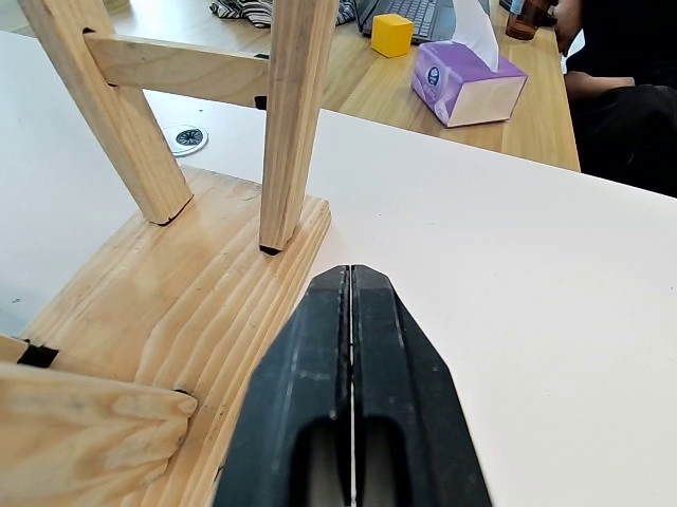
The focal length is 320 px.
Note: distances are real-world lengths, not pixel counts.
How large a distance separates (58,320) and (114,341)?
40 millimetres

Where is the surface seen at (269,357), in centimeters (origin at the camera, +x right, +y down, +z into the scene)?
(-1.5, 1.9, 6.3)

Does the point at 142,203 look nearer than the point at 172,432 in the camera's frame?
No

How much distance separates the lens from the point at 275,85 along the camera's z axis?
13.7cm

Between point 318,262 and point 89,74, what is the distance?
16.8 cm

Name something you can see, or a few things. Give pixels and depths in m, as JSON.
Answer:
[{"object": "purple tissue box", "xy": [465, 85], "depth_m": 0.382}, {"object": "yellow block", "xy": [391, 35], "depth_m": 0.530}]

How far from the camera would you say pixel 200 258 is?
0.712 ft

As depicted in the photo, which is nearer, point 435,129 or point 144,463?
point 144,463

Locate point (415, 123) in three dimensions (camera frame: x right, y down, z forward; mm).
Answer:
(90, -185, 425)

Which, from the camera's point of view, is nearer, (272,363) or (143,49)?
(272,363)

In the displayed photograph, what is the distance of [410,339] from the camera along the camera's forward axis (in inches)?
2.55

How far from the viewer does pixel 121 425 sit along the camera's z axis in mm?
124

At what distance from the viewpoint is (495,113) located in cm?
43.4

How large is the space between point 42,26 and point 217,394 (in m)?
0.191

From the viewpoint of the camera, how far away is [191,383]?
168 millimetres

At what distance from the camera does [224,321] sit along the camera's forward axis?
189 millimetres

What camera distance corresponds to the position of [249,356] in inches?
7.02

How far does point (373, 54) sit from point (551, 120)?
0.997 feet
